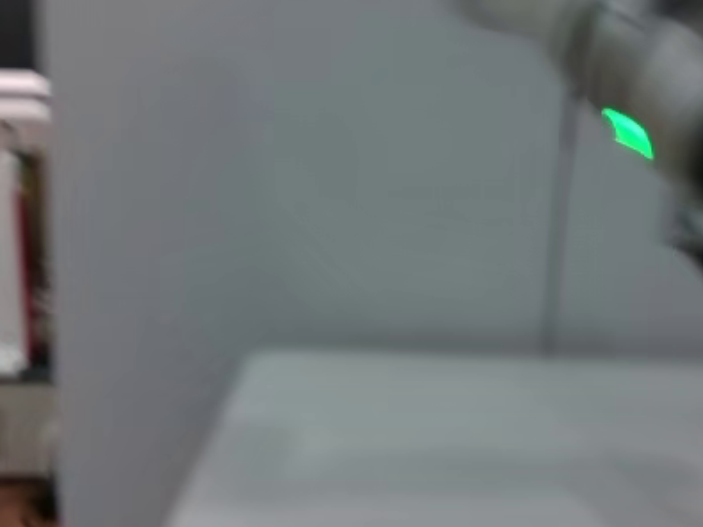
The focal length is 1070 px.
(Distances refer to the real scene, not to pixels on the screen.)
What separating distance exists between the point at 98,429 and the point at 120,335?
8.5 cm

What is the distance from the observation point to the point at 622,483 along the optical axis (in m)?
0.58

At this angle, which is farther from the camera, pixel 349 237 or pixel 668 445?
pixel 349 237

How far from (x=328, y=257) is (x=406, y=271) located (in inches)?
2.38

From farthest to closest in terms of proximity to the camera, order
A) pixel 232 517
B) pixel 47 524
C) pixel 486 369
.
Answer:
pixel 47 524
pixel 486 369
pixel 232 517

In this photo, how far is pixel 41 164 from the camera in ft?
6.71

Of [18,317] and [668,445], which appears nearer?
[668,445]

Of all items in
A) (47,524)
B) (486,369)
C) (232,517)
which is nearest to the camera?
(232,517)

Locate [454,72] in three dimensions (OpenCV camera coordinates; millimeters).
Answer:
(74, -137, 774)

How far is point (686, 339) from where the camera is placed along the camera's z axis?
0.82 meters

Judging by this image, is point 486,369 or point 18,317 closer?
point 486,369

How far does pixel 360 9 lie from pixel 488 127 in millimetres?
124

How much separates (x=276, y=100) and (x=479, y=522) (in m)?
0.37

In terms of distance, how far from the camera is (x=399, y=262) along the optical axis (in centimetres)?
81.6

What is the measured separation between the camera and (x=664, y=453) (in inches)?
24.55

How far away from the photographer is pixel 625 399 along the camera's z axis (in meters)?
0.71

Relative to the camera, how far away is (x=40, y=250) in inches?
81.42

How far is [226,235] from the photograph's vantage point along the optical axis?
0.82 m

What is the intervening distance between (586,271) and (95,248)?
0.37 meters

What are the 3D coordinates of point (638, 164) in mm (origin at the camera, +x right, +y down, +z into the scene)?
(210, -72, 783)

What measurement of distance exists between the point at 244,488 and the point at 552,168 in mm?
350

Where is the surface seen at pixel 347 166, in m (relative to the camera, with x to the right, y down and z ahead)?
(-0.003, -0.072, 0.799)

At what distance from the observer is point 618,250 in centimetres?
80.1
